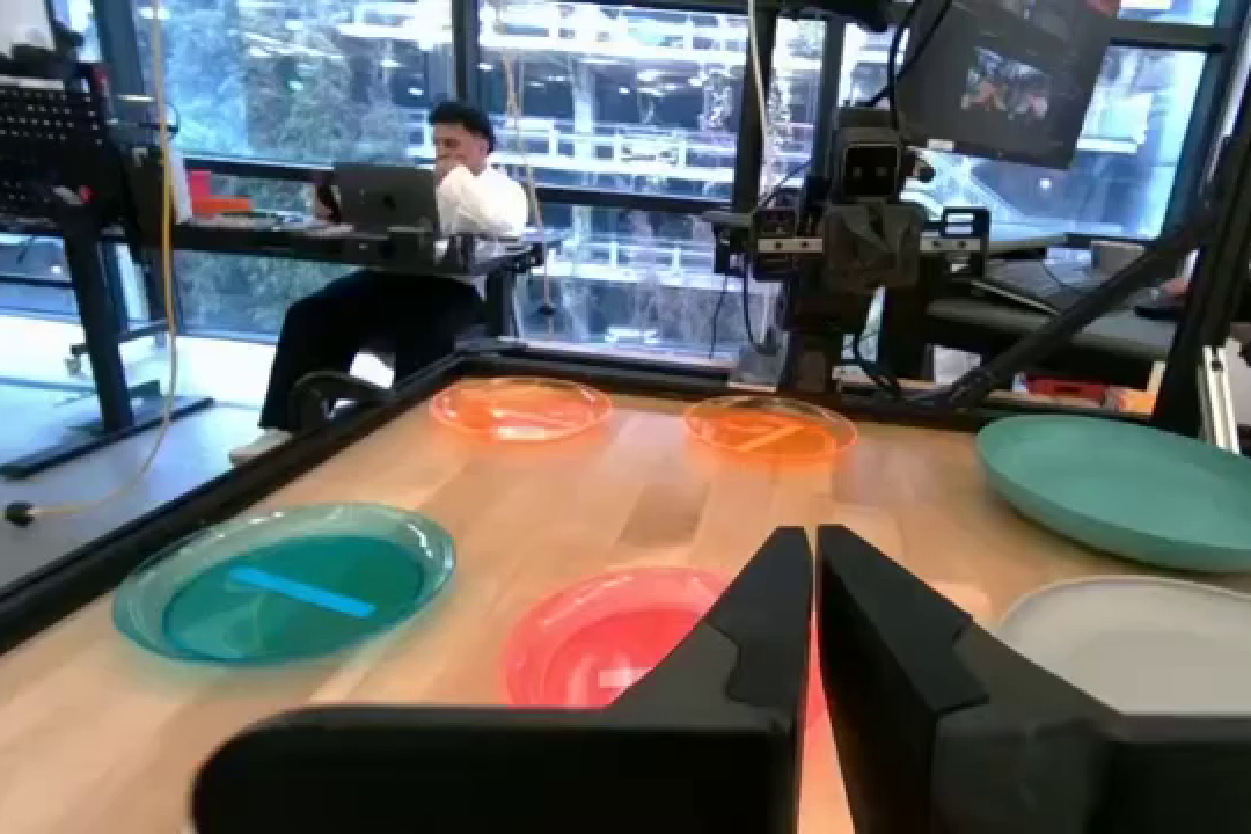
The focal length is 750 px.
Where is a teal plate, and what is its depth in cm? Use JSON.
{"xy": [1171, 501], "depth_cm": 60.9}
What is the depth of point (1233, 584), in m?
0.503
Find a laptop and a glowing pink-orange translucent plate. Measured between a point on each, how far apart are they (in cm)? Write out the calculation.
Laptop: pixel (388, 193), depth: about 221.8 cm
Glowing pink-orange translucent plate: pixel (510, 408), depth: about 70.4 cm
Difference in the image plane: about 106.4 cm
Depth difference = 221.8 - 70.4 = 151.4 cm
Total distance = sqrt(difference in the image plane^2 + depth difference^2) = sqrt(106.4^2 + 151.4^2) = 185.0 cm
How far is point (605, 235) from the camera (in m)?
2.937
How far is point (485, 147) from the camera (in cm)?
264.5
